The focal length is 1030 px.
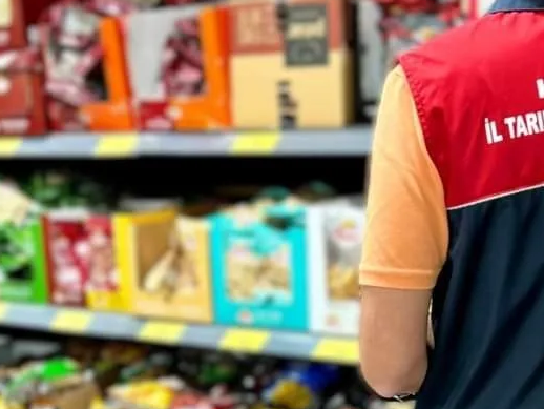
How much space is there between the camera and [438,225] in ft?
3.75

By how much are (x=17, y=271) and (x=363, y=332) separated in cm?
170

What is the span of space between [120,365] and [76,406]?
0.82 ft

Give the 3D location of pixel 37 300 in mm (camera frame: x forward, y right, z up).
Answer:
(2703, -620, -253)

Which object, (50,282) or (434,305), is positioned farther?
(50,282)

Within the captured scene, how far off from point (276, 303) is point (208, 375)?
1.62 feet

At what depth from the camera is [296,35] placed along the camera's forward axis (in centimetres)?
221

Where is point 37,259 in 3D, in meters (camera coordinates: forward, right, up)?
(2.68, -0.62, -0.14)

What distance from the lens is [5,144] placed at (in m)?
2.64

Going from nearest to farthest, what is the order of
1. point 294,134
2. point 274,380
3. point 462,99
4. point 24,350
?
point 462,99 → point 294,134 → point 274,380 → point 24,350

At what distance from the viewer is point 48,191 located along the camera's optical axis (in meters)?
2.78

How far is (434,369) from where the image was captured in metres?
1.25

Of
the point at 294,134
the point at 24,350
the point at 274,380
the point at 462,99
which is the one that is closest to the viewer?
the point at 462,99

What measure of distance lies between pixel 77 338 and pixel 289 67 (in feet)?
4.36

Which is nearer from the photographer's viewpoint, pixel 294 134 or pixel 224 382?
pixel 294 134

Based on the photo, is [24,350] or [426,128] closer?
[426,128]

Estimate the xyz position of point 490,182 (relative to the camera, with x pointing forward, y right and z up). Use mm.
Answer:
(1114, 230, 24)

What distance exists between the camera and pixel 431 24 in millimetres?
2087

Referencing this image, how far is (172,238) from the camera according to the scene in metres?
2.59

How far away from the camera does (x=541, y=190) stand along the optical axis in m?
1.12

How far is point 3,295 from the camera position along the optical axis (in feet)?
9.04

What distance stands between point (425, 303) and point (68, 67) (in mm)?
1598

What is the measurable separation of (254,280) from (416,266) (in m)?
1.24
